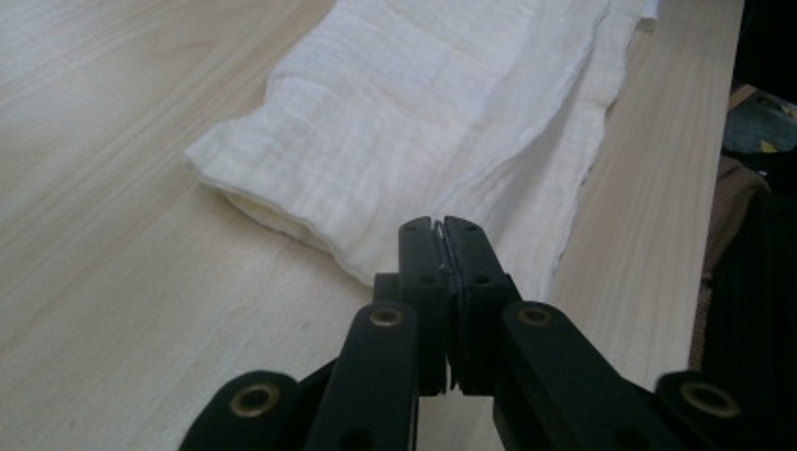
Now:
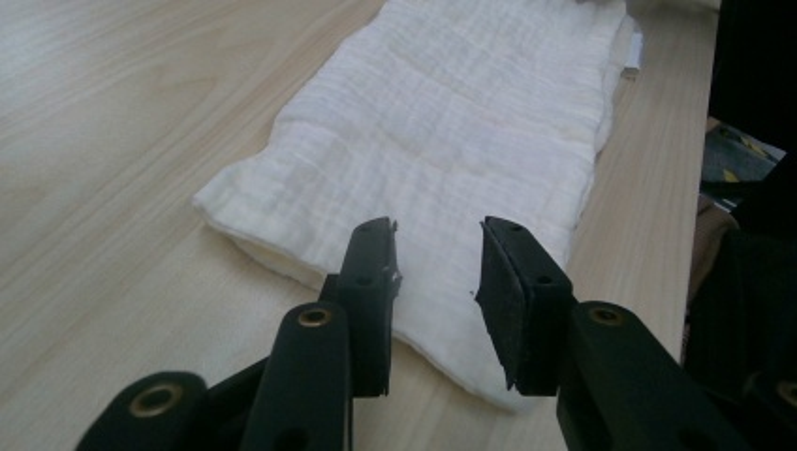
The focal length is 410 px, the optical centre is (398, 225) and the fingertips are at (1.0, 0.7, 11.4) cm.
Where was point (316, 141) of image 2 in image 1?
[307, 96]
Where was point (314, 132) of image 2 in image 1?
[305, 87]
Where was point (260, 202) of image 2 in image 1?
[248, 155]
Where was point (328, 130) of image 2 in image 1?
[319, 85]
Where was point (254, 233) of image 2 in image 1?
[241, 186]
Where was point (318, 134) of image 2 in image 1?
[309, 89]
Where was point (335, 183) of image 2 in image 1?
[326, 137]
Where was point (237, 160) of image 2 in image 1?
[230, 118]
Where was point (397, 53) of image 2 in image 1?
[394, 9]
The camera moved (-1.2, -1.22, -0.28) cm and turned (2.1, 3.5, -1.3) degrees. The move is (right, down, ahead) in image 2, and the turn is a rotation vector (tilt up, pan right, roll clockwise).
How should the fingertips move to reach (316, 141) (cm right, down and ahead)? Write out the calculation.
Match in image 1: (307, 96)
Lens distortion: small
Without the rotation = (307, 96) rotated by (-2.1, -3.5, 1.3) degrees = (284, 108)
Parallax in y = 108 - 141 = -33 px
Pixels from centre = 108 - 225 = -117 px
Depth = (focal length × move down - pixels from centre × move ahead) / parallax = (410 × (-1.22) - (-117) × (-0.28)) / (-33) = (-500.2 - 32.76) / (-33) = -532.96 / (-33) = 16.2 cm
Right of the camera = (x - centre x) × depth / focal length = (316 - 398) × 16.2 / 410 = -3.2 cm
Down from the camera = (y - centre y) × depth / focal length = (141 - 225) × 16.2 / 410 = -3.3 cm
From the fingertips = (right, down, depth) - fingertips = (-3.2, -3.3, 16.2) - (1.0, 0.7, 11.4) = (-4.2, -4.0, 4.8) cm
Is that point where the fingertips would close? no
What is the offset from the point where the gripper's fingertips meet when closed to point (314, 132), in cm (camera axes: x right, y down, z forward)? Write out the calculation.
Match in image 1: (305, 87)
Lens distortion: small
Without the rotation = (305, 87) rotated by (-2.1, -3.5, 1.3) degrees = (283, 99)
Parallax in y = 99 - 132 = -33 px
Pixels from centre = 99 - 225 = -126 px
Depth = (focal length × move down - pixels from centre × move ahead) / parallax = (410 × (-1.22) - (-126) × (-0.28)) / (-33) = (-500.2 - 35.28) / (-33) = -535.48 / (-33) = 16.2 cm
Right of the camera = (x - centre x) × depth / focal length = (314 - 398) × 16.2 / 410 = -3.3 cm
Down from the camera = (y - centre y) × depth / focal length = (132 - 225) × 16.2 / 410 = -3.7 cm
From the fingertips = (right, down, depth) - fingertips = (-3.3, -3.7, 16.2) - (1.0, 0.7, 11.4) = (-4.3, -4.4, 4.8) cm
Is that point where the fingertips would close? no
